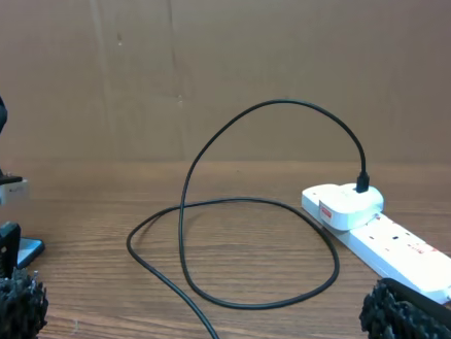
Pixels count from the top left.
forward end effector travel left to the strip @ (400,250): 20.5 centimeters
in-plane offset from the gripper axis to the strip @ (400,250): right: 19.1 centimeters / down: 14.3 centimeters
